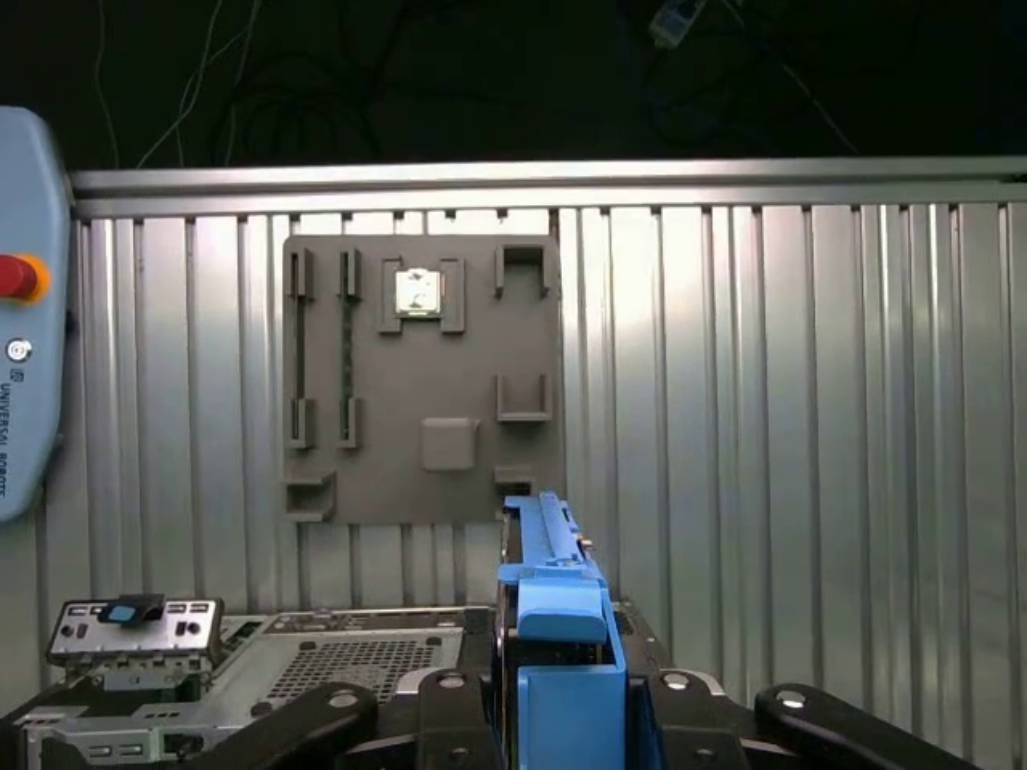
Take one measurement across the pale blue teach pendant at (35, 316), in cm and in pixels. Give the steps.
Actual size ≈ 27.2 cm
Edges: (35, 116), (35, 496)
Size in pixels = 496 − 116 = 380 px
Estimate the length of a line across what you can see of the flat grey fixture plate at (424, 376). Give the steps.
Actual size ≈ 21.7 cm
Edges: (423, 236), (423, 523)
Size in pixels = 523 − 236 = 287 px
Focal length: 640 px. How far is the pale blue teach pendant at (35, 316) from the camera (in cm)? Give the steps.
Depth = focal length × actual size ÷ size in pixels = 640 × 27.2 ÷ 380 = 45.8 cm
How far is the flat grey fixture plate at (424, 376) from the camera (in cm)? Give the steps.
Depth = focal length × actual size ÷ size in pixels = 640 × 21.7 ÷ 287 = 48.4 cm
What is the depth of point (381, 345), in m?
0.48
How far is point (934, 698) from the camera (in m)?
0.50
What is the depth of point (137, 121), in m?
1.31
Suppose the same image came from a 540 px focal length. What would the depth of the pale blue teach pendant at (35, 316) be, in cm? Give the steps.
Depth = focal length × actual size ÷ size in pixels = 540 × 27.2 ÷ 380 = 38.7 cm
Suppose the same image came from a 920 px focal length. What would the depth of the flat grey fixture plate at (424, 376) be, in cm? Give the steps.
Depth = focal length × actual size ÷ size in pixels = 920 × 21.7 ÷ 287 = 69.6 cm
